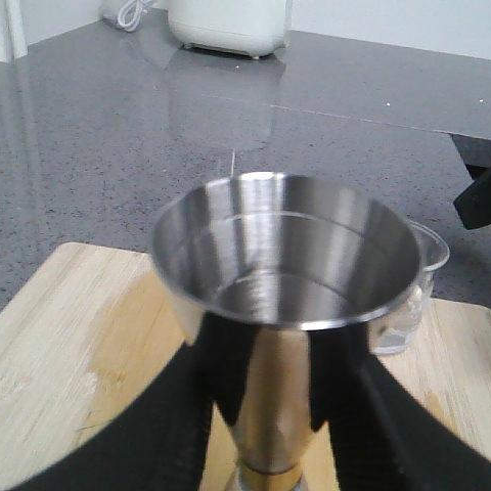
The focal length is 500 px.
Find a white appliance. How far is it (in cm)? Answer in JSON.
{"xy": [251, 28], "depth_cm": 83.9}
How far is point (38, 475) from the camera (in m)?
0.063
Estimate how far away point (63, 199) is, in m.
0.401
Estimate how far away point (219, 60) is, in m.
0.857
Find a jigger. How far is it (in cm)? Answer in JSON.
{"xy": [285, 270], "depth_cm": 11.2}
